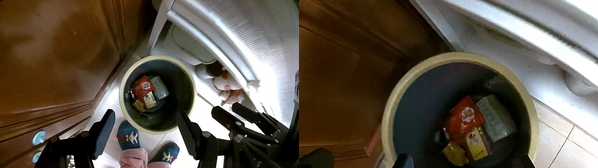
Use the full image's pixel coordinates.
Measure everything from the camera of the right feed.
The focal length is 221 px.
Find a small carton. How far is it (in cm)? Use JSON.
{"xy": [477, 141], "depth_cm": 50.0}
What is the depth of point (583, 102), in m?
0.37
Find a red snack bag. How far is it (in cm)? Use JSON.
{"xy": [465, 117], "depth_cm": 51.2}
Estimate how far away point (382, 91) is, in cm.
43.8
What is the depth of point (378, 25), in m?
0.32
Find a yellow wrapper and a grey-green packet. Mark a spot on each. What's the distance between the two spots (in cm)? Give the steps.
Yellow wrapper: at (455, 153), depth ~ 51.4 cm
Grey-green packet: at (496, 117), depth ~ 47.6 cm
Gap in the image plane ~ 12.5 cm
Depth gap = 51.4 - 47.6 = 3.8 cm
Distance = sqrt(gap in the image plane**2 + depth gap**2) = sqrt(12.5**2 + 3.8**2) = 13.1 cm
